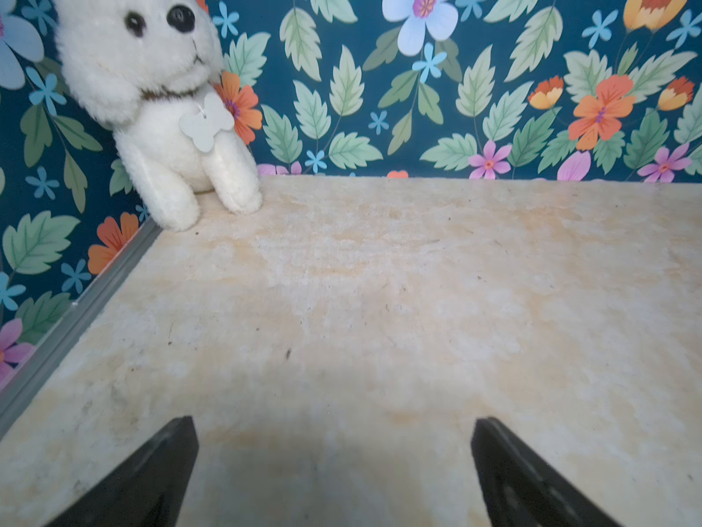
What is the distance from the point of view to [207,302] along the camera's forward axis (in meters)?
0.257

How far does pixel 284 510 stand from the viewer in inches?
6.01

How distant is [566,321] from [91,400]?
0.363 m

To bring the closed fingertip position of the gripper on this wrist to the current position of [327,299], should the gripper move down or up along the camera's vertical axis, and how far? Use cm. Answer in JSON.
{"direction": "up", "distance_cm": 2.1}

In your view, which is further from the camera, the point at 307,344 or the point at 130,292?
the point at 130,292

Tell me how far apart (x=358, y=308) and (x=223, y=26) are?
0.361 meters

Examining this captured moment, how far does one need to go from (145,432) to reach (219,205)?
0.260 metres

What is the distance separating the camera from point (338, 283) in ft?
0.911

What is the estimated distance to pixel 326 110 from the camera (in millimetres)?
408

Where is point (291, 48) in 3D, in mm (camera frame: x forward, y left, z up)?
(367, 76, 252)

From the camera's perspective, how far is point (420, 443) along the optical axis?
179 millimetres

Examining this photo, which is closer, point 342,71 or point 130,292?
point 130,292

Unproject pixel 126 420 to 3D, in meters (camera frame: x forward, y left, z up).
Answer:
(0.183, 0.146, -0.095)

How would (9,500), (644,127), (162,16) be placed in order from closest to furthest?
(9,500) → (162,16) → (644,127)

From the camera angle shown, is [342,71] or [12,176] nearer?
[12,176]

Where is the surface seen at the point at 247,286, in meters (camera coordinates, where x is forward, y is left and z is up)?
(0.272, 0.098, -0.020)

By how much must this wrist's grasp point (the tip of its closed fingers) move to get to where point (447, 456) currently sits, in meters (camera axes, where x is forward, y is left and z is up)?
(0.081, -0.061, -0.055)

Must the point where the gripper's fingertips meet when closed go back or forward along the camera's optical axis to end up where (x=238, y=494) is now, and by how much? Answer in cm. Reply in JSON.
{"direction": "forward", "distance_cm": 6.2}

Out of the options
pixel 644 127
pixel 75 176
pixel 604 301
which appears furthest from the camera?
pixel 644 127

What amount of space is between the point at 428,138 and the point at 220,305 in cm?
34.7

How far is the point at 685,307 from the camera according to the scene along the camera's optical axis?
0.878 feet

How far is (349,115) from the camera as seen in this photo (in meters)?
0.411

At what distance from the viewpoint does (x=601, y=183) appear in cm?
45.7

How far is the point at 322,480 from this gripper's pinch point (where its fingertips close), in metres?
0.094

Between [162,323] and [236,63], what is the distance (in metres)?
0.321

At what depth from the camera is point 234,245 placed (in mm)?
313

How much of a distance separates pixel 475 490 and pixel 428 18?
43.0cm
